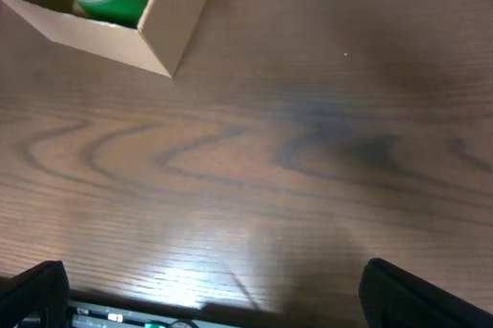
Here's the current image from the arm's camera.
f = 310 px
Q: Relative to where the hand is now, is the green roll @ 117,14 left or right?
A: left
Q: does the box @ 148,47 fall within 600 mm of gripper tips
Write 1 for yes and 0 for no.
A: 1
Q: How far in the gripper's pointing direction does the green roll @ 117,14 lie beyond the fingertips, in millimeters? Just the number.
A: 342
